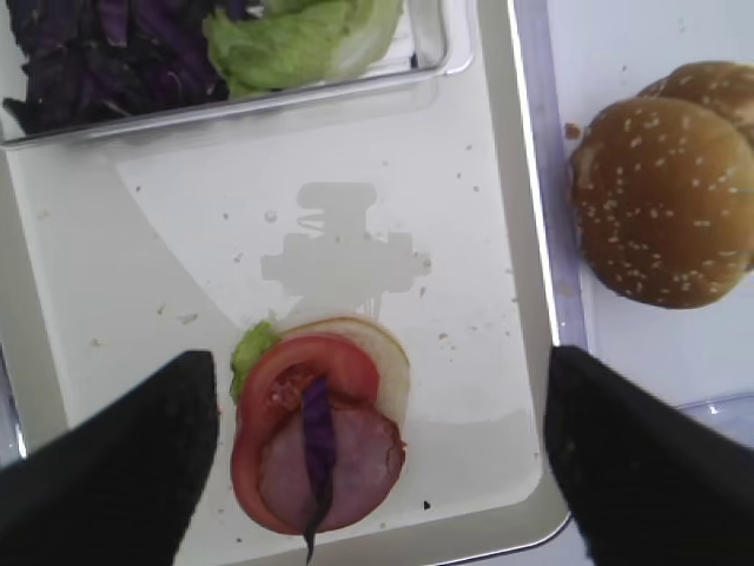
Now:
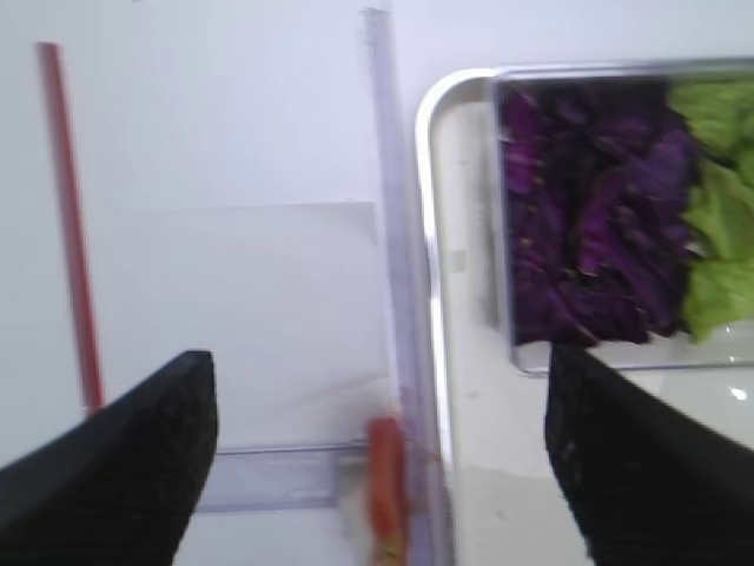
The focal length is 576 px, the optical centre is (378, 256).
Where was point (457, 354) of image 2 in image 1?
[22, 170]
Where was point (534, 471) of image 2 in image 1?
[135, 288]
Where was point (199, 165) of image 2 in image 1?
out of view
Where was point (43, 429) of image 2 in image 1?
out of view
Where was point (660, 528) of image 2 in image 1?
on the gripper
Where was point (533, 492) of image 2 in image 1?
[138, 312]
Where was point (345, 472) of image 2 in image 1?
out of view
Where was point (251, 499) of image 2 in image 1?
out of view
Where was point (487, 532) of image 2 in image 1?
[96, 364]
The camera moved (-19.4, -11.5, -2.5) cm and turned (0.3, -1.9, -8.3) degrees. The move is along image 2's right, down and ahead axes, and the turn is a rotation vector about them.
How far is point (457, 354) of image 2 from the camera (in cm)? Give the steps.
Match in image 1: (22, 170)
Lens distortion: small
With the camera's turn undone = (22, 170) rotated by (-0.3, 1.9, 8.3) degrees = (64, 127)
Disparity in x = 64 - 457 = -393 px
Pixels from centre = 64 - 378 = -314 px
Depth = (focal length * move right - pixels from centre * move ahead) / disparity = (576 * (-19.4) - (-314) * (-2.5)) / (-393) = (-11174.4 - 785) / (-393) = -11959.4 / (-393) = 30.4 cm
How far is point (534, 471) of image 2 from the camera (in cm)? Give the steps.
Match in image 1: (135, 288)
Lens distortion: small
With the camera's turn undone = (135, 288) rotated by (-0.3, 1.9, 8.3) degrees = (155, 257)
Disparity in x = 155 - 534 = -379 px
Pixels from centre = 155 - 378 = -223 px
Depth = (focal length * move right - pixels from centre * move ahead) / disparity = (576 * (-19.4) - (-223) * (-2.5)) / (-379) = (-11174.4 - 557.5) / (-379) = -11731.9 / (-379) = 31.0 cm
